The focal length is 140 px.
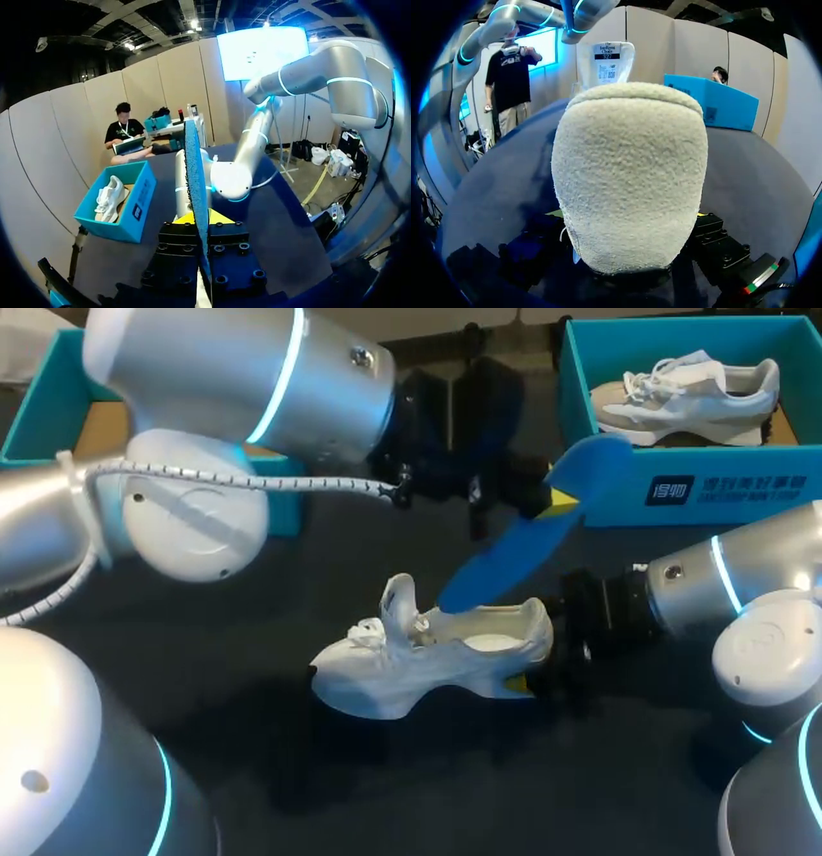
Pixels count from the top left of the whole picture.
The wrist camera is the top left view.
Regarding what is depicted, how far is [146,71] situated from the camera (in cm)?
184.6

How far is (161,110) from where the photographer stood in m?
1.724

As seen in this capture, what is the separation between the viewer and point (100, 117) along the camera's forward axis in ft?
5.745

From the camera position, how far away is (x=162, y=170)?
0.790 meters

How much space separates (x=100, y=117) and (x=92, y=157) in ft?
2.288

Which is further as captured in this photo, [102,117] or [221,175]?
[102,117]

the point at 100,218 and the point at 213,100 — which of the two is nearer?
the point at 100,218

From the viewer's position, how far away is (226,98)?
1.817 m

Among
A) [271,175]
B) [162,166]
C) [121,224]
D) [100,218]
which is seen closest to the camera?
[121,224]

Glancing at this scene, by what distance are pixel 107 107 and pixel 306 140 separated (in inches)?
138.23

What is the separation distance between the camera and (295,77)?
251mm

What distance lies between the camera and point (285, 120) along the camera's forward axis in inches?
74.25

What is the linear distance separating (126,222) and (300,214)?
62.7 centimetres

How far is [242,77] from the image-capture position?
1.337 meters

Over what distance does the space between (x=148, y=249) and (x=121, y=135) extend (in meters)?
1.594

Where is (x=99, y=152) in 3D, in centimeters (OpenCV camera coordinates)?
(-178.4, -7.2, 180.2)

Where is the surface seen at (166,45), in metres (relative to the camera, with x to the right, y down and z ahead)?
(-1.484, -4.342, 3.769)
